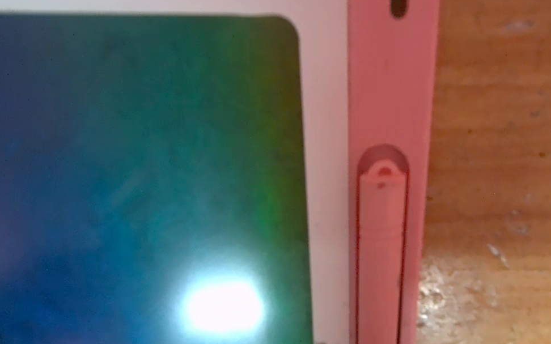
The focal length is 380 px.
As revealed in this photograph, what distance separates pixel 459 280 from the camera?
82mm

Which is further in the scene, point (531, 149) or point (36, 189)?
point (36, 189)

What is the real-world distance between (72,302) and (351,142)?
7.3cm

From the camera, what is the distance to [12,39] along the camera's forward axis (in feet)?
0.268

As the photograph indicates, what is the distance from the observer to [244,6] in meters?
0.072

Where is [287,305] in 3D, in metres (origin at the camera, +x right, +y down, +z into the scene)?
(0.003, 0.029, 0.088)

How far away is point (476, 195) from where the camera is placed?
0.248ft

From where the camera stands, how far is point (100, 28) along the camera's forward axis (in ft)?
0.256

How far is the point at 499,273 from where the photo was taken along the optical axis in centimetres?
7.9

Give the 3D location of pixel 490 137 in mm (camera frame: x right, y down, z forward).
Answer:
(44, -7, 72)

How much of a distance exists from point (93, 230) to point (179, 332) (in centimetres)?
2.8

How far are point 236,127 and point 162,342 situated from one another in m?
0.054

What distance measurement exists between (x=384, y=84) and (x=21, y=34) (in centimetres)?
6.4

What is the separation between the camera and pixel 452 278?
0.270 feet

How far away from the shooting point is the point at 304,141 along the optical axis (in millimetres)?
76

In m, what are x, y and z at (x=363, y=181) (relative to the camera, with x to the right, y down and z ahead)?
(0.018, 0.002, 0.074)

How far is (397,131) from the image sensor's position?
0.237 feet

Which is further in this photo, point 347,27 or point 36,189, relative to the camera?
point 36,189

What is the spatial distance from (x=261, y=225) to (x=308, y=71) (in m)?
0.031
